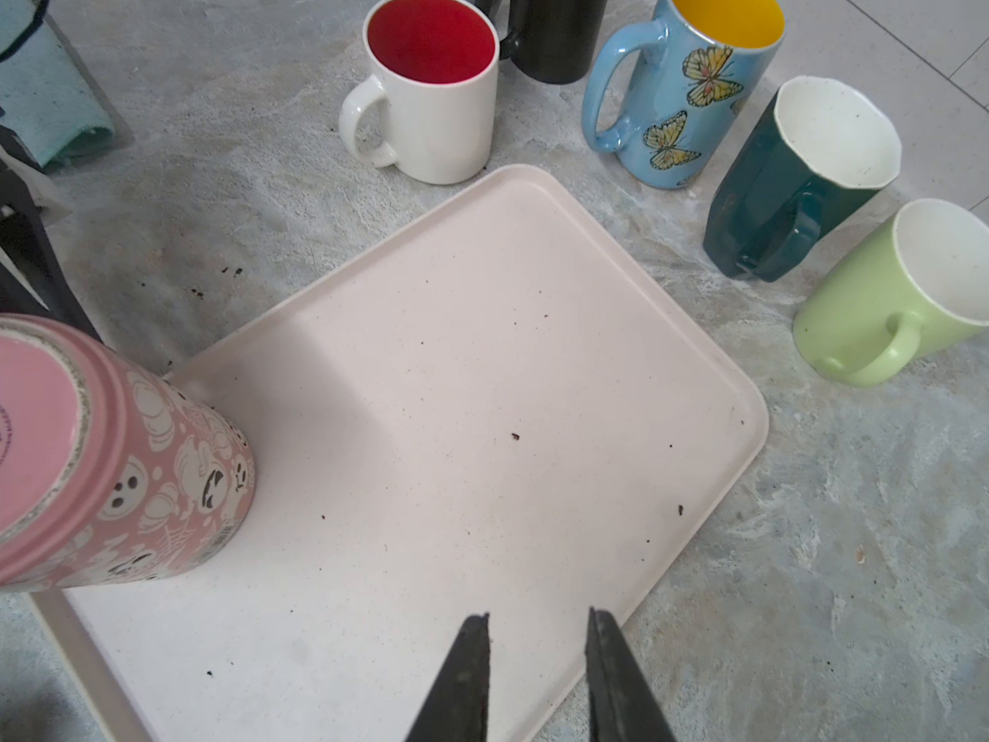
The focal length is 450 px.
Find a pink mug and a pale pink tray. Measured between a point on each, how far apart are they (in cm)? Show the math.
Pink mug: at (84, 480), depth ≈ 14.5 cm
Pale pink tray: at (496, 329), depth ≈ 31.3 cm
Difference in the image plane ≈ 13.2 cm
Depth difference = 31.3 - 14.5 = 16.8 cm
Distance = √(difference in the image plane² + depth difference²) = √(13.2² + 16.8²) = 21.4 cm
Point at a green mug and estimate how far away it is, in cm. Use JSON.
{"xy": [853, 318], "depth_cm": 29.3}
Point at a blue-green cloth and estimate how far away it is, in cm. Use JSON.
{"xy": [58, 117], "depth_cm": 29.5}
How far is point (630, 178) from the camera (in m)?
0.385
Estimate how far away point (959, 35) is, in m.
0.373
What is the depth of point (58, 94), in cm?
30.0
